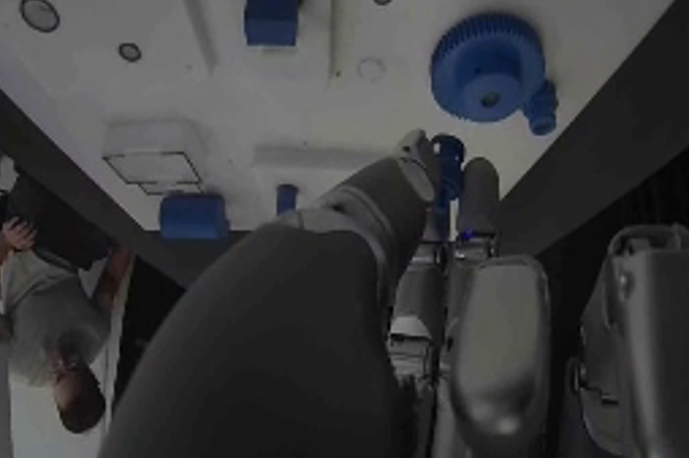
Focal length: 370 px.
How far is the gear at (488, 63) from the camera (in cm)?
16.4
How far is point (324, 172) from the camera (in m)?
0.261
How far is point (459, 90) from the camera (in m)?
0.173
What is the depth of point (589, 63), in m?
0.164
